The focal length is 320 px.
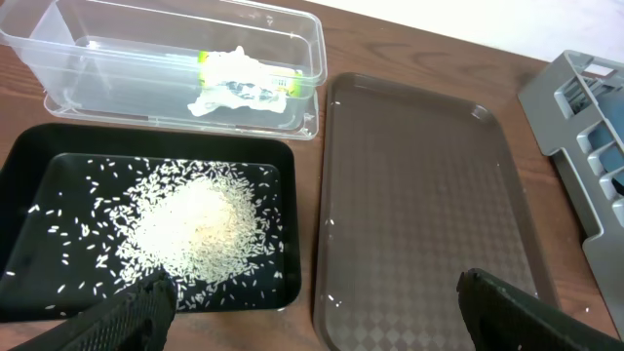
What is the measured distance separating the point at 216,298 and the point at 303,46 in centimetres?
33.2

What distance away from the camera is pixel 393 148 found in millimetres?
460

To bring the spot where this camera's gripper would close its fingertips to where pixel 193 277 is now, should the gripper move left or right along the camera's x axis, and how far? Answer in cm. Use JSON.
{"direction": "left", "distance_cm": 11.8}

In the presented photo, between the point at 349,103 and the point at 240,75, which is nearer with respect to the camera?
the point at 240,75

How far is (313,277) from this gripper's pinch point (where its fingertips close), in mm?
255

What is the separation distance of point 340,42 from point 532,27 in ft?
1.352

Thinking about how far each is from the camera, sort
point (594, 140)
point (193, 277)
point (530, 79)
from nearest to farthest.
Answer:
point (193, 277)
point (594, 140)
point (530, 79)

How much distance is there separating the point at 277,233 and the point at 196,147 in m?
0.135

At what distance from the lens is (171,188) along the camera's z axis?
0.350 metres

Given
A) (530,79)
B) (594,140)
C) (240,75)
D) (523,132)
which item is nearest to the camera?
(240,75)

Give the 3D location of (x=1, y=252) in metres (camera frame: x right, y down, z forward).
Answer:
(-0.277, 0.067, 0.278)

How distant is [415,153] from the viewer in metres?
0.464

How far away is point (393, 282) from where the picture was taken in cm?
35.5

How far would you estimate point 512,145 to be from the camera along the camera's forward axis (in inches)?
20.77

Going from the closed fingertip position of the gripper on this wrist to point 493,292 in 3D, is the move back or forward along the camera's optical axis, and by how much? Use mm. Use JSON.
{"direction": "back", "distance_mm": 18}

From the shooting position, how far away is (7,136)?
345 mm

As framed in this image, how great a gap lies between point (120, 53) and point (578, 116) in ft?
2.052

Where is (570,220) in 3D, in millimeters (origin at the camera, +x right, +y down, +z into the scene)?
(383, 67, 468)

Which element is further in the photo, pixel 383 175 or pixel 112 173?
pixel 383 175

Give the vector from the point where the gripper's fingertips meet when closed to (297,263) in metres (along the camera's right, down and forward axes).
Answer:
(-0.016, 0.055, 0.224)

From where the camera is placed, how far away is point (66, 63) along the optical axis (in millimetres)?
314

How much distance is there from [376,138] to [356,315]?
24.4 centimetres

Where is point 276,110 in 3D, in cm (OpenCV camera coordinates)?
(-4.9, -8.4, 40.8)

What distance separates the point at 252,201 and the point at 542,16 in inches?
26.66

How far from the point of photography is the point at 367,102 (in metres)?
0.497

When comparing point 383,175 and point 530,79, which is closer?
point 383,175

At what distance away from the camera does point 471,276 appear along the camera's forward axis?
0.089 meters
